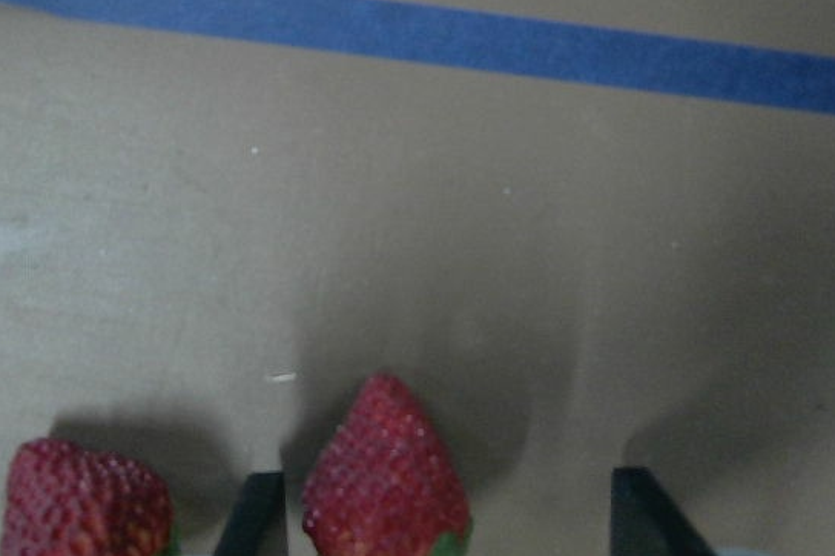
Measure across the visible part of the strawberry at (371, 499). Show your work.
Real size ≈ 2.9 cm
Endpoints: (308, 535), (448, 457)
Size in pixels = √((448 − 308)² + (535 − 457)²) = 160 px
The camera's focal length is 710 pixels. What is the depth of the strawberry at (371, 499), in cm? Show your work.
Depth = focal length × real size ÷ size in pixels = 710 × 2.9 ÷ 160 = 12.9 cm
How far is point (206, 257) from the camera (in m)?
0.140
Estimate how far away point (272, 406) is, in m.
0.149
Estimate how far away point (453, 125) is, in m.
0.133
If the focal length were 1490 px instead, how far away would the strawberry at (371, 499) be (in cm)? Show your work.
Depth = focal length × real size ÷ size in pixels = 1490 × 2.9 ÷ 160 = 27.0 cm
